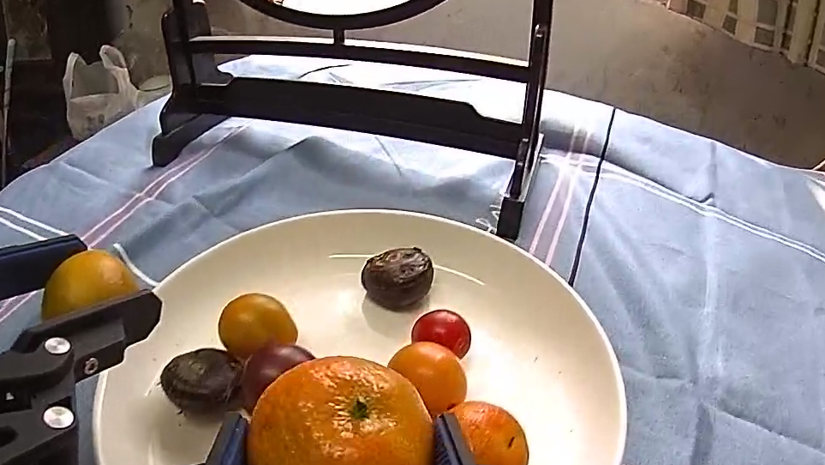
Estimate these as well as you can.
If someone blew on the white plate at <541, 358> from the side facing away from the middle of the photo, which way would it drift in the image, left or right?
left

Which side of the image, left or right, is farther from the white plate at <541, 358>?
left

